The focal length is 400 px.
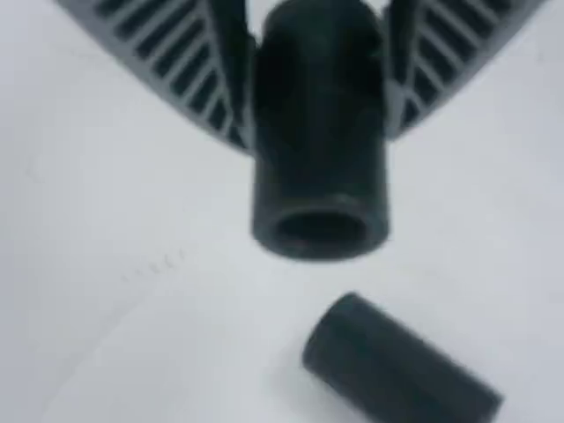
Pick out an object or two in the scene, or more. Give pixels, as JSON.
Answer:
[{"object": "held sleeve", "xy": [319, 132]}]

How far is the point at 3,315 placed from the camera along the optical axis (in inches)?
7.93

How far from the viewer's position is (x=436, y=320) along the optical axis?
0.206 metres

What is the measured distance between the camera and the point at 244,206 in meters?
0.185

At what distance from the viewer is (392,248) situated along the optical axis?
19.2cm

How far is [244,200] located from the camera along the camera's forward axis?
184 mm

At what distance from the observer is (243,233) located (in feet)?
0.621

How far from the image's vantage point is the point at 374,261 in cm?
19.4

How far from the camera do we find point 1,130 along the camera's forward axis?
0.556ft
